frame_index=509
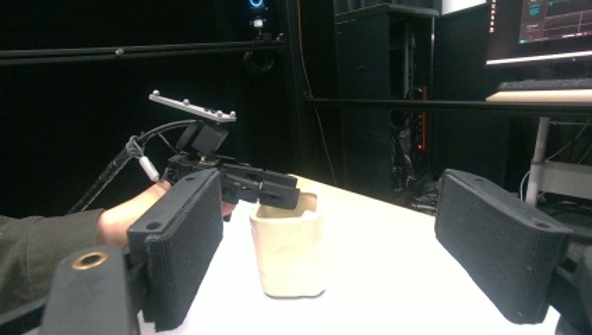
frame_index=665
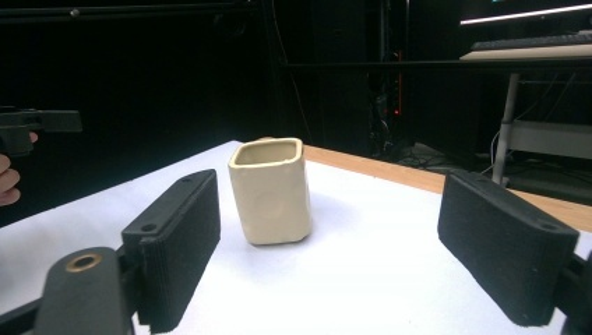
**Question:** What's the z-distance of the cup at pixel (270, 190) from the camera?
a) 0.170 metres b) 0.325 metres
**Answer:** b) 0.325 metres

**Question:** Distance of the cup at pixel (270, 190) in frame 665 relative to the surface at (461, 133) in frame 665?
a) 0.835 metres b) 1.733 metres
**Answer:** b) 1.733 metres

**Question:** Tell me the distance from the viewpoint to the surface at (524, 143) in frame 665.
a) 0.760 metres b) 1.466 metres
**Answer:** b) 1.466 metres

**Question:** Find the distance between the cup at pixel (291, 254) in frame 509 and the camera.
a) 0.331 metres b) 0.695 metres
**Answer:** a) 0.331 metres

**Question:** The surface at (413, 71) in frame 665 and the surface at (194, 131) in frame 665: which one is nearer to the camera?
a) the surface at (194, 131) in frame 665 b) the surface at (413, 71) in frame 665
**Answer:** b) the surface at (413, 71) in frame 665

